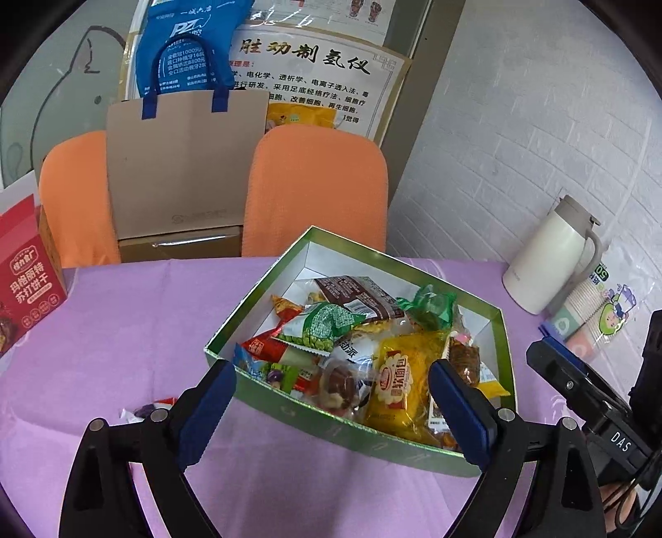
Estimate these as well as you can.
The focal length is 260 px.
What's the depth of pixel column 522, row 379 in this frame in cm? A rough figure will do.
~30 centimetres

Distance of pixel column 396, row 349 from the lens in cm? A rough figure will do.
~20 centimetres

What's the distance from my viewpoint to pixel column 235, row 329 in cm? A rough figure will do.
~20 centimetres

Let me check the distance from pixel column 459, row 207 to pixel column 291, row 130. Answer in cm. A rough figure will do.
~55 centimetres

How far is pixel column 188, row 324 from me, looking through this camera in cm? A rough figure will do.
~24 centimetres

